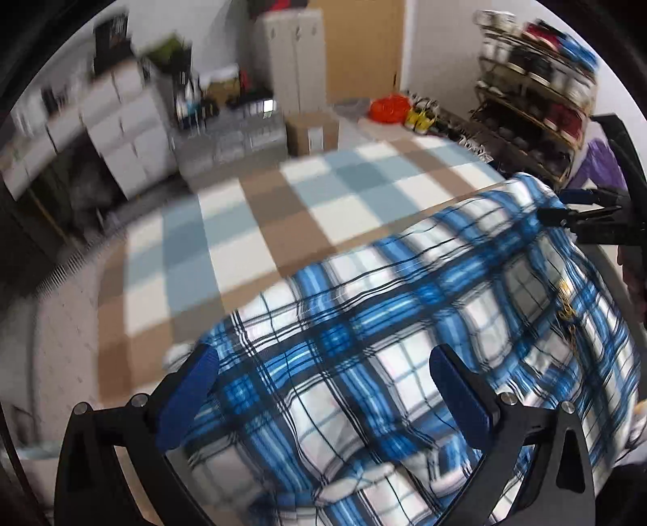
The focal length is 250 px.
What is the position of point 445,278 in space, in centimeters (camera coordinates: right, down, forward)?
(11.1, 0.2, 21.1)

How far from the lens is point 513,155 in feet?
3.096

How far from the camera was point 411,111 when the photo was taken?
1.199 meters

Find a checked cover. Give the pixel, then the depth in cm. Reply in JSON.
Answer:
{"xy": [263, 227], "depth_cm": 26.7}

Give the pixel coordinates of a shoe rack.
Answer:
[534, 101]

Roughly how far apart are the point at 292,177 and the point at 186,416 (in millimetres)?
307

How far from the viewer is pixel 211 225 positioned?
0.274 meters

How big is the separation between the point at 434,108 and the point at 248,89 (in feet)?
3.739

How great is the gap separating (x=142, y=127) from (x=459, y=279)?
1.300 metres

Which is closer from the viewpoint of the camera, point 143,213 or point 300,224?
point 300,224

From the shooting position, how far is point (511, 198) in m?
0.260

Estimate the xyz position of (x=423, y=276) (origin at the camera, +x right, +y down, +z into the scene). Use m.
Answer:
(0.089, 0.000, 0.213)

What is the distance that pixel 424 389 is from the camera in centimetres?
16.9

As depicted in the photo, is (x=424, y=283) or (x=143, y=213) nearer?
(x=424, y=283)

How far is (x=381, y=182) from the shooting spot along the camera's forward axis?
0.301 meters

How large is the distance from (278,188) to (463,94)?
69.36 inches

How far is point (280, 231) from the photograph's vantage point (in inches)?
10.36

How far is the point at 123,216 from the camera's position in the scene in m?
0.991

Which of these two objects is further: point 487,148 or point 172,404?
point 487,148
